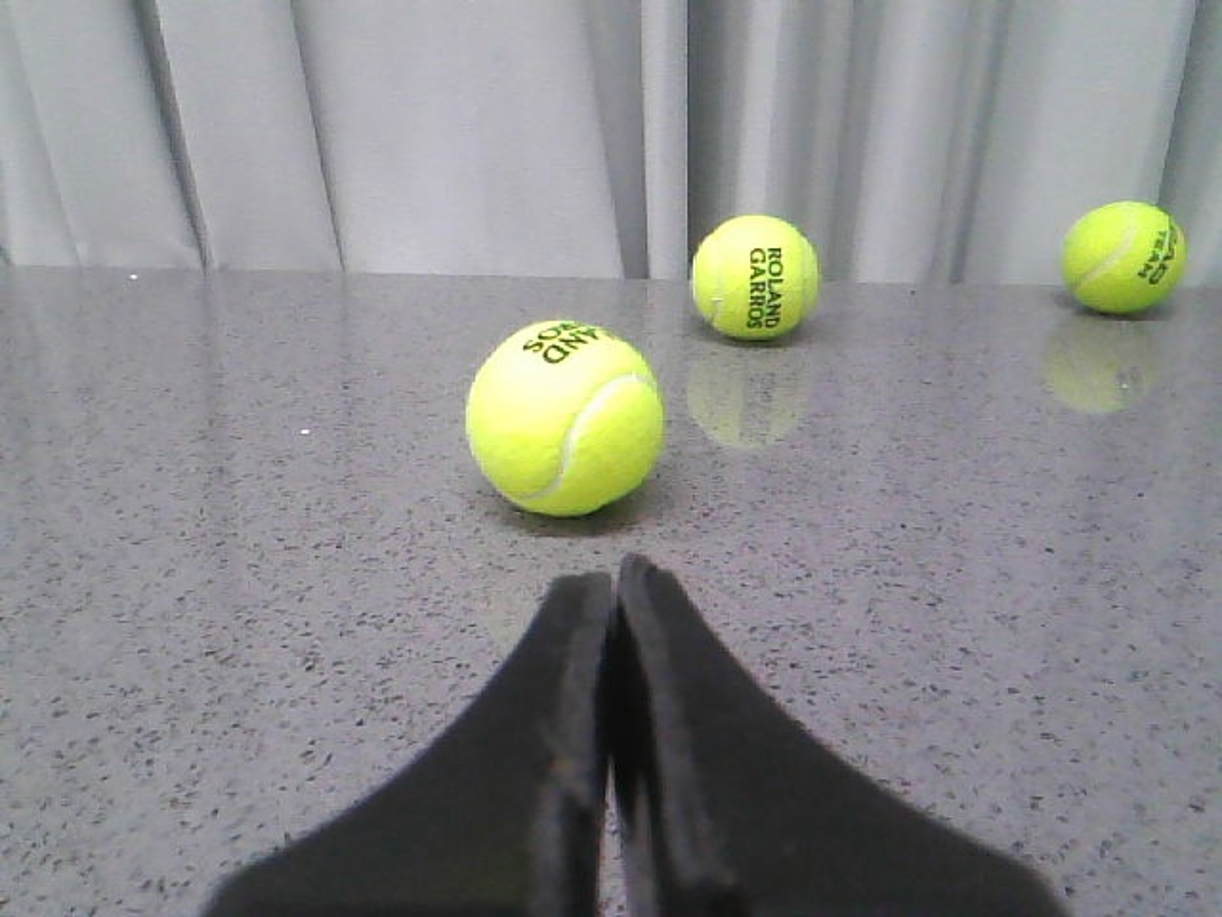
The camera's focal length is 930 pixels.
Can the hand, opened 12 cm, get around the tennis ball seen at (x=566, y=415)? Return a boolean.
true
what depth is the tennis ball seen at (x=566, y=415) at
The estimated depth of the tennis ball seen at (x=566, y=415) from the camera is 29.5 cm.
